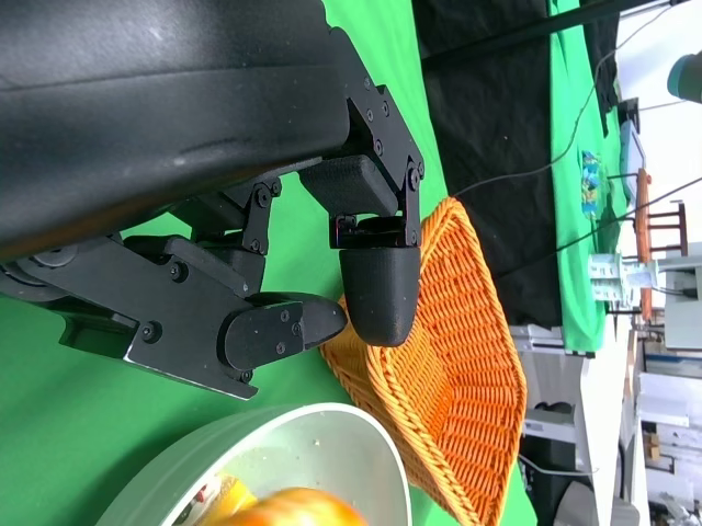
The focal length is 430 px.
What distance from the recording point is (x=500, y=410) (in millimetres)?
494

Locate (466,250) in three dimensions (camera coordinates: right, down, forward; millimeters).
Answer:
(103, -13, 411)

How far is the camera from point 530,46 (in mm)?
703

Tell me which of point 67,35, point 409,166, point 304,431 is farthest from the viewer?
point 304,431

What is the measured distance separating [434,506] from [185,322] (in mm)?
517

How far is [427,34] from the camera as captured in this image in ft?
2.511

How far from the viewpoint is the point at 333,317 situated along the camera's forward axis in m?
0.134

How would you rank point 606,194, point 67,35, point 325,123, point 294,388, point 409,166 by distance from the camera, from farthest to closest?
point 606,194 → point 294,388 → point 409,166 → point 325,123 → point 67,35

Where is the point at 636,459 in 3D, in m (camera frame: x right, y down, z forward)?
(1.431, 1.008, 2.180)

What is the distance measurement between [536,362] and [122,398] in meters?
3.488

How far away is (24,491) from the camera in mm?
196

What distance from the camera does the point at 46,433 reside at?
0.664 ft

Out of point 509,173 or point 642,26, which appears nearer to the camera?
point 509,173

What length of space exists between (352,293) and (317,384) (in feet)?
0.749

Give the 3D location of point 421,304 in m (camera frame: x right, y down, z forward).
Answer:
(0.067, 0.043, 0.458)

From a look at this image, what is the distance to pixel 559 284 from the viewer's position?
0.888 meters

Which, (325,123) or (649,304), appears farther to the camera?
(649,304)

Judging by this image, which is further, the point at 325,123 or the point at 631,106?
the point at 631,106

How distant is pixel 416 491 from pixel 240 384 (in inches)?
17.38

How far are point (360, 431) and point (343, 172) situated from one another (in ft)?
0.632

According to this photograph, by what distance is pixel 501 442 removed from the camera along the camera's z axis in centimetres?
47.0

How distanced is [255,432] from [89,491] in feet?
0.354

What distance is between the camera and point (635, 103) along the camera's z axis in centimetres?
150.6
